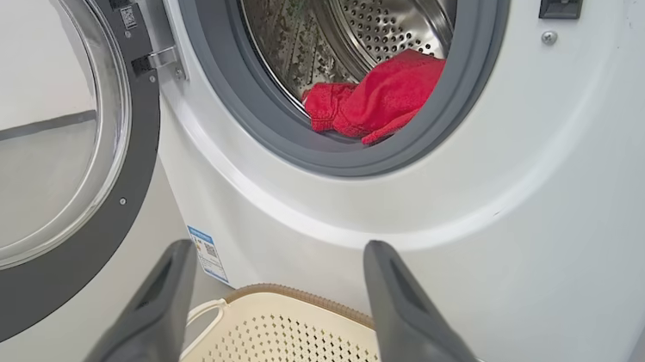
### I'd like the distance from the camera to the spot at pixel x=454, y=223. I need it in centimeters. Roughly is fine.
40 cm

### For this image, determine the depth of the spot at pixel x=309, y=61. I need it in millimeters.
756 mm

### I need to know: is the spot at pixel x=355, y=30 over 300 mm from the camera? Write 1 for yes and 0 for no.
1

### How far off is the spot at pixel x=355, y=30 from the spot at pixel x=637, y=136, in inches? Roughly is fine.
22 in

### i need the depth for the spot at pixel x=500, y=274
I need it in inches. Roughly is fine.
15 in

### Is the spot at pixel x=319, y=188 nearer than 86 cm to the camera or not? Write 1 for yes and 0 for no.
1

